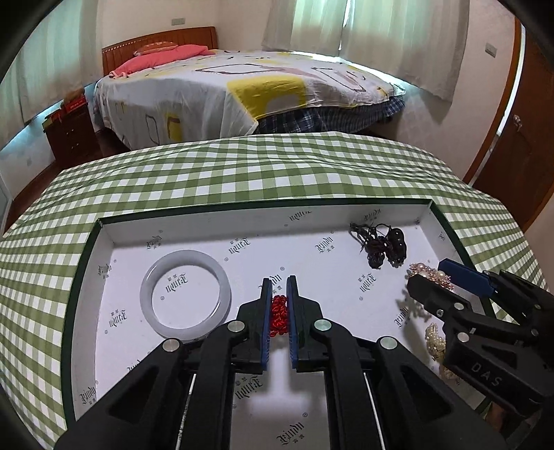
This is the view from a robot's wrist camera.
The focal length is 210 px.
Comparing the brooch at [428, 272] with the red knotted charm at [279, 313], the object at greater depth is the brooch.
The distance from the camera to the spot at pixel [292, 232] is 18.3 cm.
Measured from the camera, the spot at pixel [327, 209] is 17.3 cm away.
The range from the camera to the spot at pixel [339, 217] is 18.0 cm.
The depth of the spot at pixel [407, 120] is 121.5 cm.
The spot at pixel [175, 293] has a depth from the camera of 13.8 cm.
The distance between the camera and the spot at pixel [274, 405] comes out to 9.8 cm.
